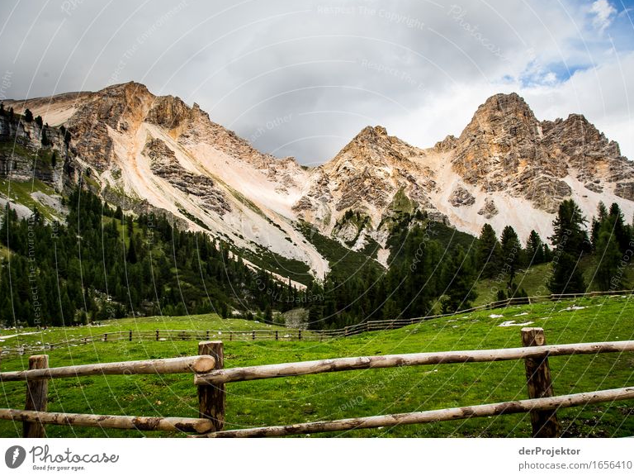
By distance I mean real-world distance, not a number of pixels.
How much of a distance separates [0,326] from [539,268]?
11465 cm

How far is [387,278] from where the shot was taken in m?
73.3

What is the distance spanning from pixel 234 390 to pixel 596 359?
1406cm

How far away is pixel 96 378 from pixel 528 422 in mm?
19693

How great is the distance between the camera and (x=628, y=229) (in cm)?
7107

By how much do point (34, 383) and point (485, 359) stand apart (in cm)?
852

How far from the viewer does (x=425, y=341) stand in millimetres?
25801

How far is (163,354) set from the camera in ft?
88.5

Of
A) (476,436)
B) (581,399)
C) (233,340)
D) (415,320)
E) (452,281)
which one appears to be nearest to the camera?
(581,399)

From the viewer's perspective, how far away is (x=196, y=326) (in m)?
48.9

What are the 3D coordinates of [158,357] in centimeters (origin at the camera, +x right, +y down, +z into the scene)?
(-1117, 845, 2535)

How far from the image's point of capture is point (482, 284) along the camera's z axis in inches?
2924

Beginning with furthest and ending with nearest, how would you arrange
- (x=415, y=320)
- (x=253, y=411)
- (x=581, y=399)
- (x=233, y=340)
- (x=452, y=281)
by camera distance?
1. (x=452, y=281)
2. (x=415, y=320)
3. (x=233, y=340)
4. (x=253, y=411)
5. (x=581, y=399)

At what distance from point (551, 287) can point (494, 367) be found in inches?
2208

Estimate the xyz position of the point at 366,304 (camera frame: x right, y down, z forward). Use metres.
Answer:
(10.39, 13.84, 74.19)

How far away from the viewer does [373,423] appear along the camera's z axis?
591cm

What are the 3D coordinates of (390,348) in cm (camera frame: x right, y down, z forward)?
(510, 761, 2463)

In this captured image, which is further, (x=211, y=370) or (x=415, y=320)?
(x=415, y=320)

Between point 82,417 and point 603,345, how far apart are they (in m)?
9.32

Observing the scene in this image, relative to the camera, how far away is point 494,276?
76809mm

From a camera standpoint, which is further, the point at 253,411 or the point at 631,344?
the point at 253,411

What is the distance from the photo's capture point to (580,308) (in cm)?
2780

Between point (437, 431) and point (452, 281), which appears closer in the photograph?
point (437, 431)
